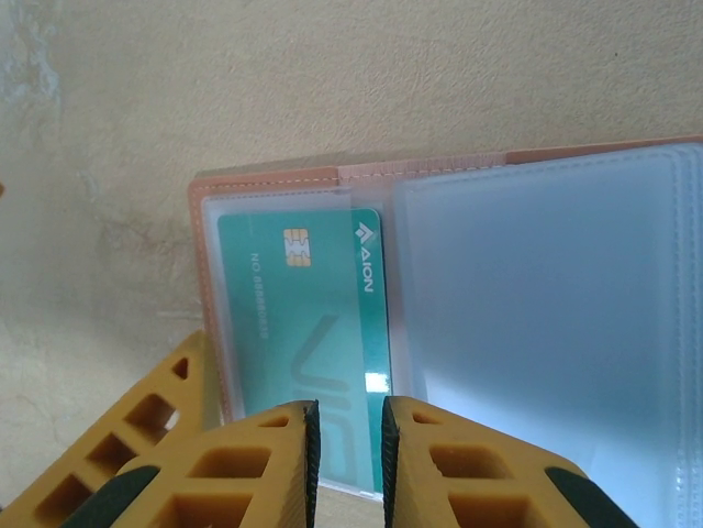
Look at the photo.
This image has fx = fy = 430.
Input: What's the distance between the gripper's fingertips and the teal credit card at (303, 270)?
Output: approximately 4.5 cm
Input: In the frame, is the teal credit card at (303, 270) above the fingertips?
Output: yes
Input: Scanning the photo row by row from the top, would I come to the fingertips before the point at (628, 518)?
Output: yes
